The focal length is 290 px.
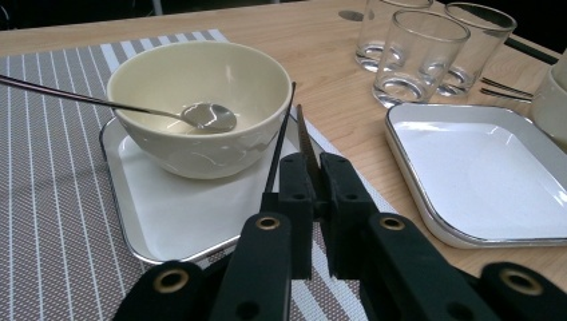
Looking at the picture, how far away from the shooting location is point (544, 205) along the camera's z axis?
235 millimetres

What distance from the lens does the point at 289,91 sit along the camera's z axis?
198 mm

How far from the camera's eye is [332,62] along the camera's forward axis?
0.38 metres

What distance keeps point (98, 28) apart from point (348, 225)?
17.49 inches

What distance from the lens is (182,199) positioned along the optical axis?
0.21m

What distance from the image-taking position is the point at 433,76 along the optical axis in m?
0.28

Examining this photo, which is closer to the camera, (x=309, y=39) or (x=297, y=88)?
(x=297, y=88)

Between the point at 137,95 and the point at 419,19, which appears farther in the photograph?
the point at 419,19

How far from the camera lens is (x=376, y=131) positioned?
29.0 centimetres

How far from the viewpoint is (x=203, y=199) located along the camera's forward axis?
0.21 m

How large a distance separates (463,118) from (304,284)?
0.801 feet

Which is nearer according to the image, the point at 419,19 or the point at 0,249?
the point at 0,249

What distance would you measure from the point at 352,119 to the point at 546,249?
185 millimetres

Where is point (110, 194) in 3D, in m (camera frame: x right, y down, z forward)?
(-0.126, 0.024, 0.210)

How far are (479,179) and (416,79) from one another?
4.35 inches

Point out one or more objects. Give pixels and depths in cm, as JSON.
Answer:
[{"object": "small white tray", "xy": [174, 214], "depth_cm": 20.1}, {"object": "square metal tray", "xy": [482, 174], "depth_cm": 25.5}, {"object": "metal spoon", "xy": [201, 115], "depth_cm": 23.8}]

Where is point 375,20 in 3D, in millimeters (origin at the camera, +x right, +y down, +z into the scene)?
(106, -165, 337)

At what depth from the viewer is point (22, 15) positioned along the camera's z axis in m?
1.25
